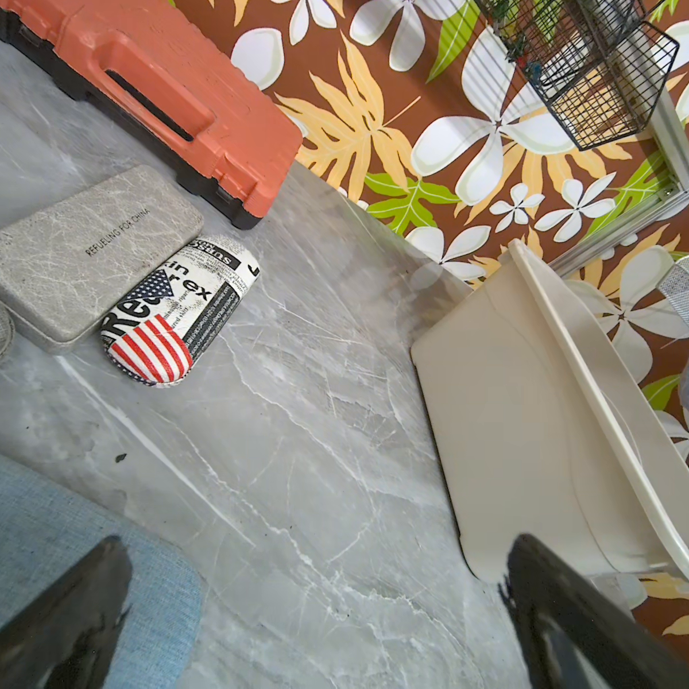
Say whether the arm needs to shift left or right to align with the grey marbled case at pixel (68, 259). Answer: The answer is left.
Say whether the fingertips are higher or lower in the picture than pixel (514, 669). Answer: The fingertips are higher in the picture.
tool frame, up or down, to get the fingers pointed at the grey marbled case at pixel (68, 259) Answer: The gripper should go up.
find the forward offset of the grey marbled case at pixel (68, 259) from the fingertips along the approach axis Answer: Roughly 16.8 centimetres.
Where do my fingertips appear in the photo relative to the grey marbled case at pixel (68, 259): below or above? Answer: In the photo, the fingertips are below the grey marbled case at pixel (68, 259).
